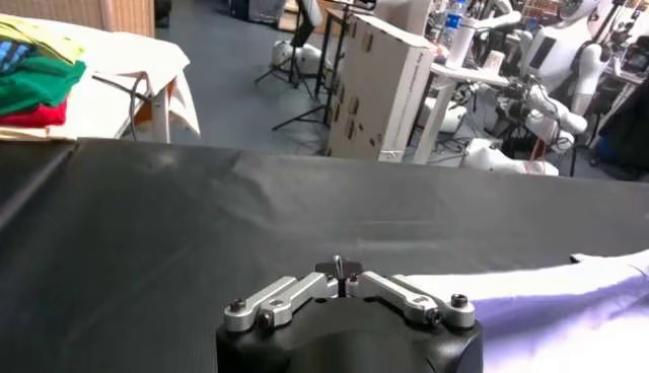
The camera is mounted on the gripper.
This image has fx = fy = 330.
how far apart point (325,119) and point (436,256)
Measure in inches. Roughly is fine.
94
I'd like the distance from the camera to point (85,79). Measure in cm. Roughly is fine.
62
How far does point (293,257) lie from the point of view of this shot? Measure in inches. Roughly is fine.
14
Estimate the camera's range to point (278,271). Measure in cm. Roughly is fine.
34
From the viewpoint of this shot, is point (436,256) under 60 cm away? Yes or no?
Yes
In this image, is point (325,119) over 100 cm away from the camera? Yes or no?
Yes
